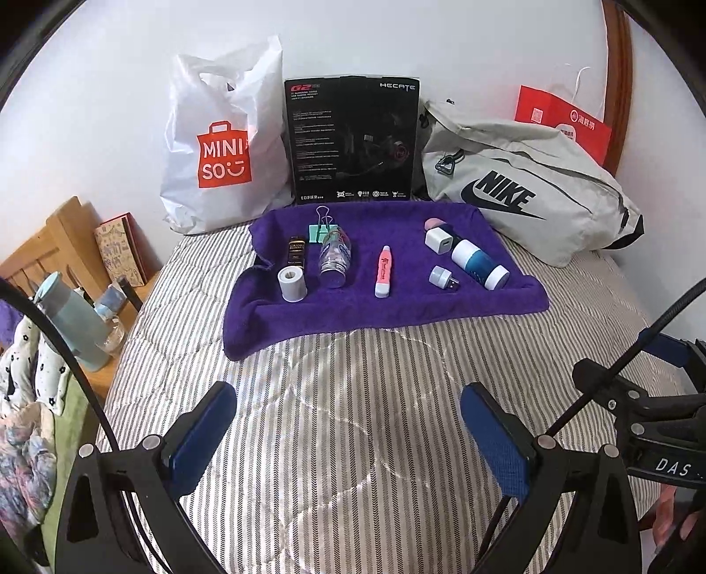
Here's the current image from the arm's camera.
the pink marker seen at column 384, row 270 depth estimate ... 32.5 centimetres
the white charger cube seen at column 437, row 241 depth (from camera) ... 35.0 centimetres
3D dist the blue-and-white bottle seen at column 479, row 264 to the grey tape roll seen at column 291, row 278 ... 22.8 centimetres
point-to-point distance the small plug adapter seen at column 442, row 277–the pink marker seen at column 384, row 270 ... 7.1 centimetres
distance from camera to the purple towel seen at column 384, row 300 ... 26.6 centimetres
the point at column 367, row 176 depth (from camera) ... 43.7 centimetres
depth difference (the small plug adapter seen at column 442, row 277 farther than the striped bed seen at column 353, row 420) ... 8.2 centimetres
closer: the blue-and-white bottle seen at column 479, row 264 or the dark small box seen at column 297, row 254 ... the blue-and-white bottle
